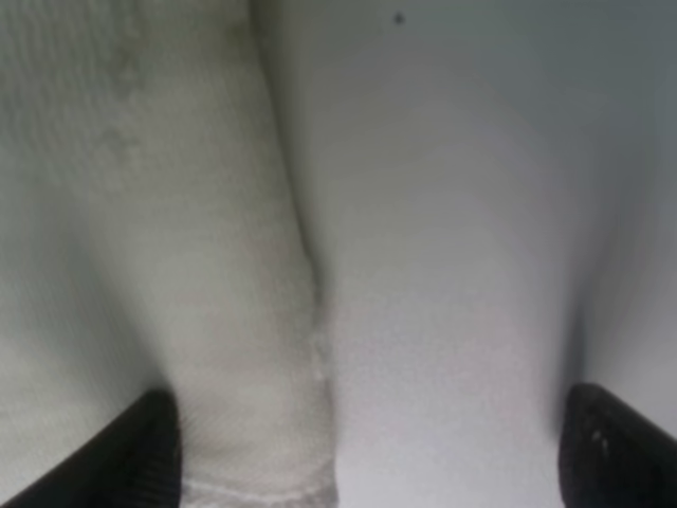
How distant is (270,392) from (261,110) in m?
0.048

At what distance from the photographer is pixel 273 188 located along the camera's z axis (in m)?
0.101

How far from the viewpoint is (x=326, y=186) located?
4.02 inches

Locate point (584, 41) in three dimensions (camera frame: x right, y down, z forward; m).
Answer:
(0.036, -0.031, 0.095)

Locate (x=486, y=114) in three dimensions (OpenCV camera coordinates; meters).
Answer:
(0.023, -0.021, 0.099)

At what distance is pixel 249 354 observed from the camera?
110 millimetres

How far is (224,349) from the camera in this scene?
110 millimetres

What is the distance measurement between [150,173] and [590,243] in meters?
0.071

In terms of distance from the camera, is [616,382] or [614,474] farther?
[616,382]

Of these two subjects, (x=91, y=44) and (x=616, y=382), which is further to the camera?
(x=616, y=382)

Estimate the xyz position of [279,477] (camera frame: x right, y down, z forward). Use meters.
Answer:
(-0.011, 0.042, 0.119)

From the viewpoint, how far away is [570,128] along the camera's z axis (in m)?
0.100

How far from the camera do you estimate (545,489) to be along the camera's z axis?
0.400 feet

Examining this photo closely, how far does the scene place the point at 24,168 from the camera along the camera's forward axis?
99mm

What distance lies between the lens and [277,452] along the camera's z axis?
117 mm

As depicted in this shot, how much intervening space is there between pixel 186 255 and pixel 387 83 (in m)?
0.042

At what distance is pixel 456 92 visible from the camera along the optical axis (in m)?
0.098

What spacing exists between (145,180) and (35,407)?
0.046m

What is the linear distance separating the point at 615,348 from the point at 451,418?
0.031 meters

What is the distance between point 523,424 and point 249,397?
0.050 meters
